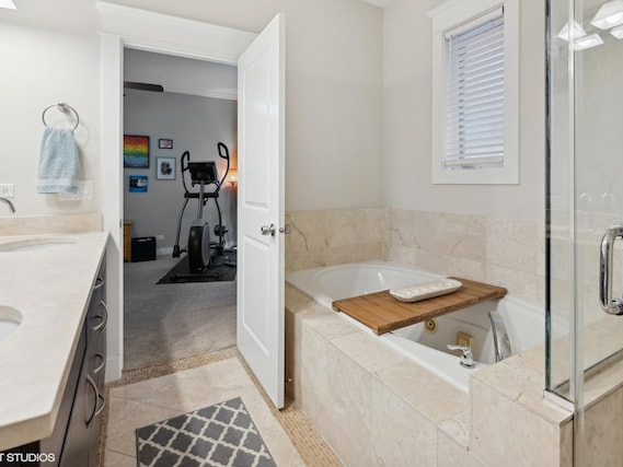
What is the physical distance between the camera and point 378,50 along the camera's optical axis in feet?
9.78

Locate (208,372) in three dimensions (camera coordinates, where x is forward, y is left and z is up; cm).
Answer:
(230, 65, -88)

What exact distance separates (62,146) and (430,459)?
7.51 feet

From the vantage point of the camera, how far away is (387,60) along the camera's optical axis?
2951 mm

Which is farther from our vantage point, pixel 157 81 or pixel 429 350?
pixel 157 81

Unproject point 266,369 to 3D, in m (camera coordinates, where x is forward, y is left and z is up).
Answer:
(2.02, 0.25, -0.76)

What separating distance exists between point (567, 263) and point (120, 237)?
2270 mm

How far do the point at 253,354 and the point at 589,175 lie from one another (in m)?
1.91

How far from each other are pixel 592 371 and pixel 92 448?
1.48 m

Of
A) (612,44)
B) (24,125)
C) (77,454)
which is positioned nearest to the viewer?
(77,454)

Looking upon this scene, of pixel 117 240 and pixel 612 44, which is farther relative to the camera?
pixel 117 240

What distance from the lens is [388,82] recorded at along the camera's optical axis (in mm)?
2947

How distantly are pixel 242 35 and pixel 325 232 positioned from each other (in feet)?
4.85

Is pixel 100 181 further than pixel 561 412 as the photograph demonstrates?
Yes

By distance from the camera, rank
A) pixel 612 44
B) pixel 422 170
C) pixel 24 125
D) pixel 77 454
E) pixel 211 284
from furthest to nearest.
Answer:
pixel 211 284, pixel 422 170, pixel 24 125, pixel 612 44, pixel 77 454

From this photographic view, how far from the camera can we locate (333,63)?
279 cm

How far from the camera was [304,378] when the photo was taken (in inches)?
72.1

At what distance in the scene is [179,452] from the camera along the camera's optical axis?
63.6 inches

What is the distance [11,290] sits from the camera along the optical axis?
0.95 meters

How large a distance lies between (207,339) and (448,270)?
6.05 feet

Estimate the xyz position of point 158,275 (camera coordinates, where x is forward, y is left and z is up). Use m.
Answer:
(4.87, 2.05, -0.56)

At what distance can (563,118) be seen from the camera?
877 mm

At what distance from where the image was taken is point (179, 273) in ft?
16.0
